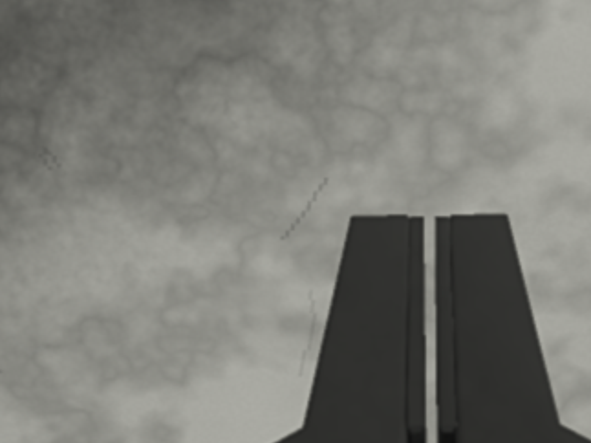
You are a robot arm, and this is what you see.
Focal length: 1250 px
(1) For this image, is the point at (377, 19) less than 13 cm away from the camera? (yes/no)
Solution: No
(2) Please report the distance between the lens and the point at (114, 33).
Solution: 21.6 cm
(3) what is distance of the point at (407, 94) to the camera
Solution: 22.1 cm
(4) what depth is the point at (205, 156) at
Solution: 22.9 cm
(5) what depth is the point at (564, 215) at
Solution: 23.5 cm
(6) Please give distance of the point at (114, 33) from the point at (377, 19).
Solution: 4.4 cm
